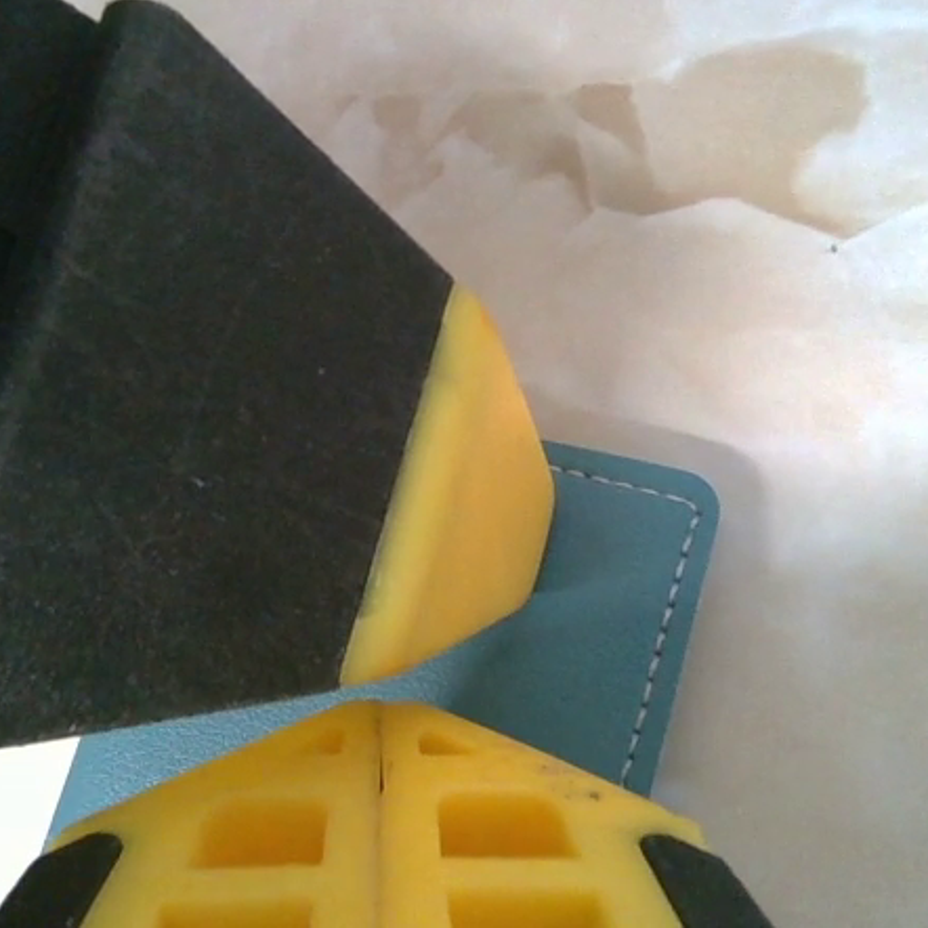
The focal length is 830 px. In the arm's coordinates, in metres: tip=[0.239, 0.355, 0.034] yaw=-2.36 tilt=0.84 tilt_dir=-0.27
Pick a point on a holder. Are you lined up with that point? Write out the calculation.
Holder: pixel (630, 614)
Spot straight below the gripper: (472, 727)
Gap right in the image ≈ 0.025 m
Gap up in the image ≈ 0.015 m
Image right, in the arm's axes = (cos(yaw), sin(yaw)) = (cos(-2.36), sin(-2.36)) = (-0.710, -0.704)
Image up, in the arm's axes = (-sin(yaw), cos(yaw)) = (0.704, -0.710)
Move = gap right × image right + gap up × image up = 0.025 × (-0.710, -0.704) + 0.015 × (0.704, -0.710) = (-0.007, -0.028) m
Goal = tip + move = (0.239, 0.355) + (-0.007, -0.028) = (0.232, 0.327) m
Length of the move = √((-0.007)² + (-0.028)²) = 0.029 m
Lined up (within 0.02 m)? 0.029 ≥ 0.02, so no
